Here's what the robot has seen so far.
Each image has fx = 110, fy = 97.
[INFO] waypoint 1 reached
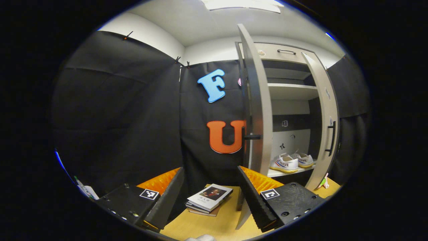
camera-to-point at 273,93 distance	46.3 centimetres
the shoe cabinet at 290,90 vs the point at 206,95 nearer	The shoe cabinet at 290,90
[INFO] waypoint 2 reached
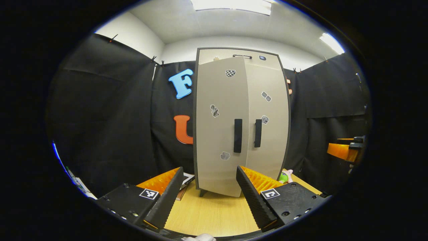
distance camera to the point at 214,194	55.7 centimetres
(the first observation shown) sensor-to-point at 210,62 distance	96.1 centimetres
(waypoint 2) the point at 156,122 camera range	94.1 centimetres
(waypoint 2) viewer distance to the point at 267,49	121.1 centimetres
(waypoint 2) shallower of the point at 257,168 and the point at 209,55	The point at 257,168
